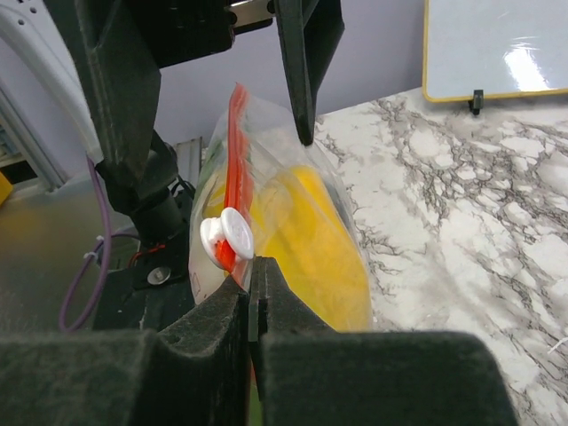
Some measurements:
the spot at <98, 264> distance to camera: 52.0 cm
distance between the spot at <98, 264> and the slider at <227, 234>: 47.3 cm
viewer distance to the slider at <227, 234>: 11.6 cm
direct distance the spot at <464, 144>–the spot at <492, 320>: 30.1 cm
